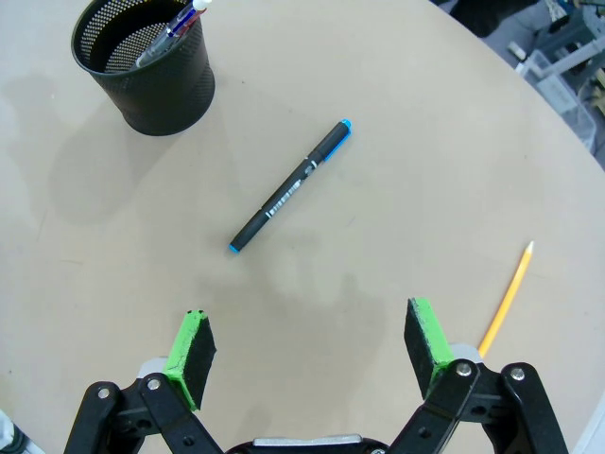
How far apart are the surface at 43,407 and the orange pencil at pixel 506,298 in real space, point to point? Answer in cm.
42.0
How far apart are the surface at 204,375 and the dark pen at pixel 290,187 in real space, point to point? Answer in cm.
15.7
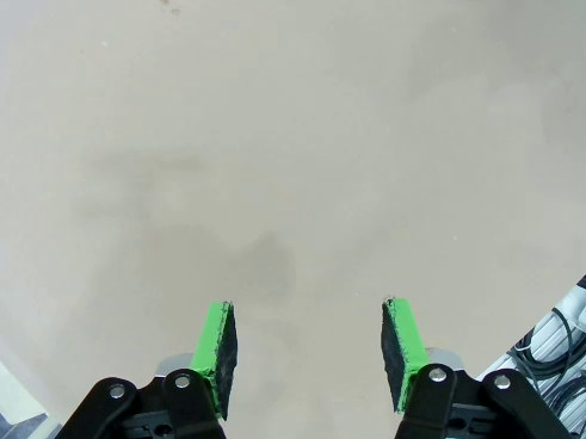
How far apart are the surface at 522,186 and the surface at 17,140 in real space, point to point? Answer in cm.
42.0
How far apart are the surface at 214,88 and the surface at 133,252 in real space, point to point? Answer in cm.
13.7
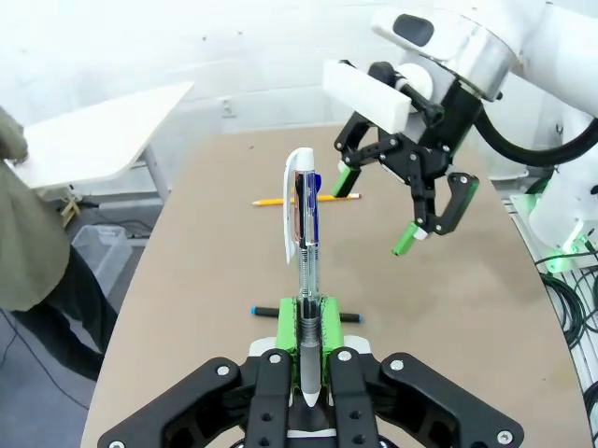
How far apart are the surface at 52,406 and the surface at 271,46 in real space, point to point? Answer in cm.
195.4
How far apart are the surface at 539,208 and the surface at 92,29 in real space, point to point? Answer in cm.
200.0
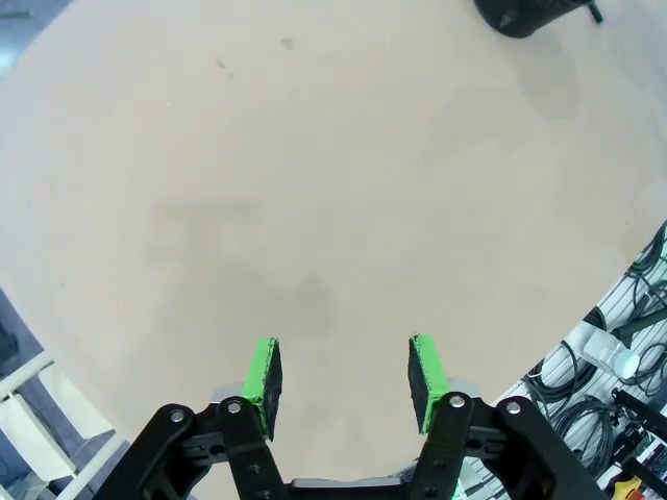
How far apart are the surface at 374,327 and the surface at 306,416 in real space, point to point? Answer in cm.
11.2
How far apart are the surface at 200,147 and the surface at 283,439 in real space, point to point? Answer in cm.
28.6
